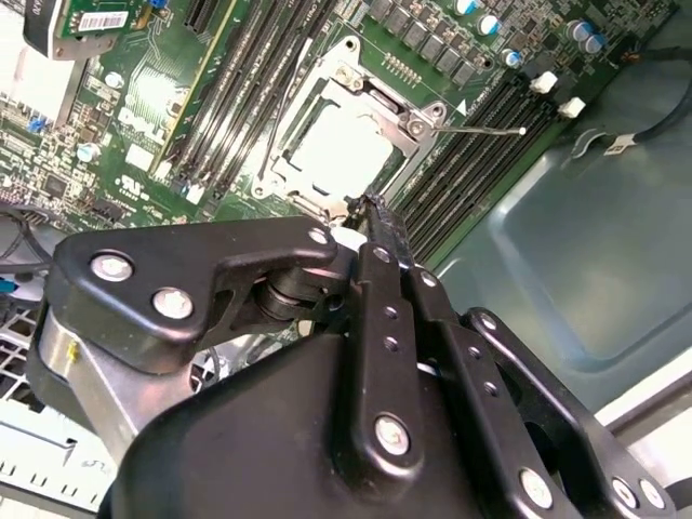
**Question:** Range to the spot at pixel [608, 64]?
**Answer:** 215 mm

**Question:** Determine whether the spot at pixel [562, 54] or the spot at pixel [39, 181] is closer to the camera.
**Answer:** the spot at pixel [562, 54]

**Question:** How far is the spot at pixel [280, 142] from me, looking through this camera?
**Answer:** 235 mm

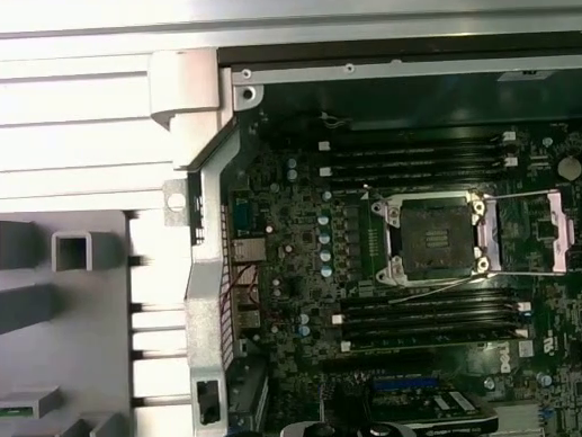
**Question:** Range to the spot at pixel [15, 157]?
**Answer:** 394 mm

**Question:** Determine whether the spot at pixel [533, 175] or the spot at pixel [484, 70] is closer to the camera.
**Answer:** the spot at pixel [484, 70]

**Question:** How far is the spot at pixel [118, 290] from me, looking through this camera?
**Answer:** 381 mm

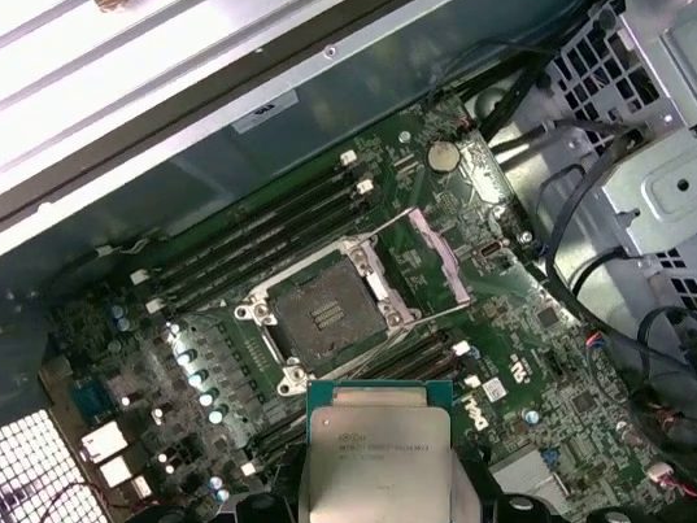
**Question:** Range to the spot at pixel [68, 474]?
**Answer:** 279 mm

**Question:** Determine whether the spot at pixel [430, 104] or the spot at pixel [696, 131] is closer to the camera.
**Answer:** the spot at pixel [696, 131]

**Question:** How far is the spot at pixel [390, 199] from me, looking through this camera?
**Answer:** 331 mm

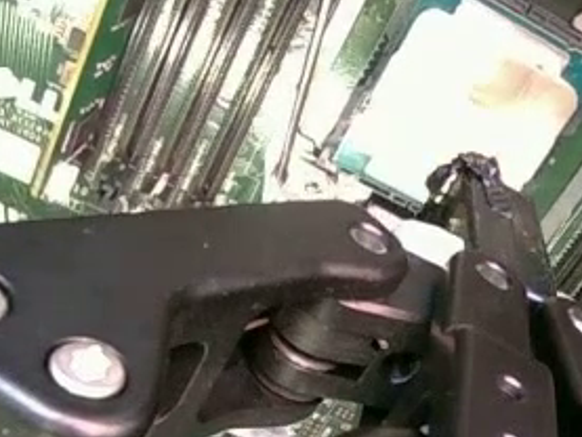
**Question:** Range to the spot at pixel [232, 93]?
**Answer:** 208 mm

**Question:** Determine whether the spot at pixel [122, 410] or the spot at pixel [194, 417] is closer to the camera.
**Answer:** the spot at pixel [122, 410]

**Question:** How far is the spot at pixel [171, 364] from me, looking through this camera?
**Answer:** 99 mm

